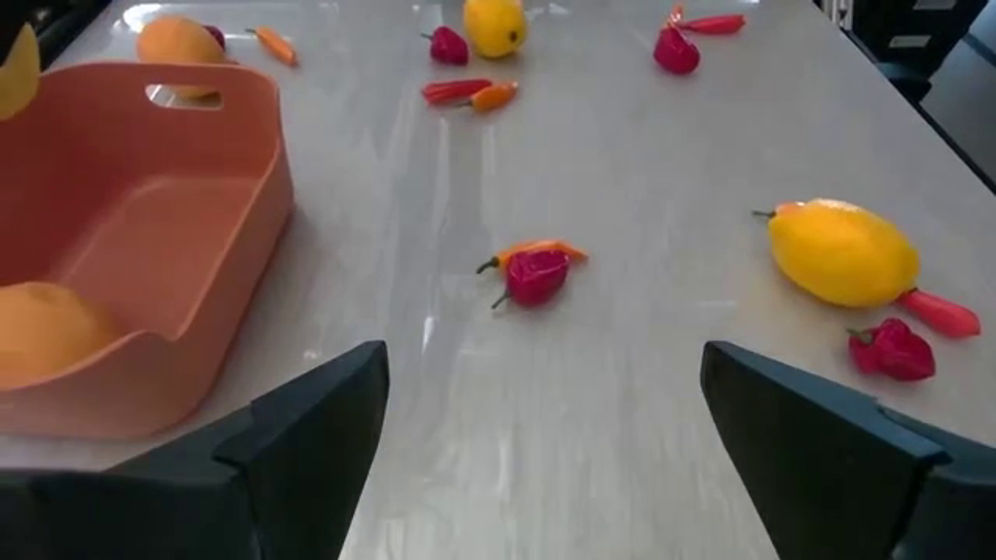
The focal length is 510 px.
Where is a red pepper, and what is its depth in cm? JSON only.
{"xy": [890, 350], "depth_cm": 23.4}
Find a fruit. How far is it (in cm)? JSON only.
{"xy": [495, 25], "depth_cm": 41.4}
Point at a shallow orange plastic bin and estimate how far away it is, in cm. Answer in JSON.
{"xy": [147, 203], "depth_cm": 32.7}
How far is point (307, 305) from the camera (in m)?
0.282
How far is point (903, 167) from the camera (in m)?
0.347
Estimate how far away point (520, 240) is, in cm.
31.0
